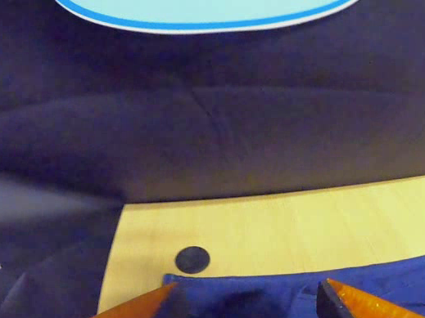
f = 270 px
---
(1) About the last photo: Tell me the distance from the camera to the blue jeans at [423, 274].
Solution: 262 millimeters
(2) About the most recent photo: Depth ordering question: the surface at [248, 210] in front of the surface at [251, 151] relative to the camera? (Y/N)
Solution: N
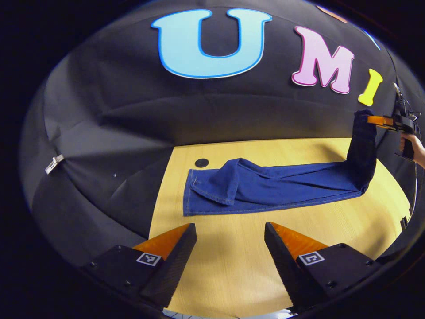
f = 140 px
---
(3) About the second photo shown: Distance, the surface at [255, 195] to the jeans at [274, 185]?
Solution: 82 millimeters
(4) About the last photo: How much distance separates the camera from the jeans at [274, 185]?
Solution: 399 millimeters
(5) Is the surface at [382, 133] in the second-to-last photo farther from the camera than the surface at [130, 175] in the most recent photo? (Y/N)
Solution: N
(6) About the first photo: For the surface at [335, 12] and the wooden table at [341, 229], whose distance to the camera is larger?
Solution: the wooden table at [341, 229]
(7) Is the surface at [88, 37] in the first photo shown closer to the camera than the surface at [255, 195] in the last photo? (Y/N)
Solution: Y
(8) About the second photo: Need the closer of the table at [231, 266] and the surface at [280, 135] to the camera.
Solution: the table at [231, 266]
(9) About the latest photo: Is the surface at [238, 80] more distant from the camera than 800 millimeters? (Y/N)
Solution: N
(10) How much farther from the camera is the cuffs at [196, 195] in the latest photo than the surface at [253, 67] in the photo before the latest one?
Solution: 176 millimeters
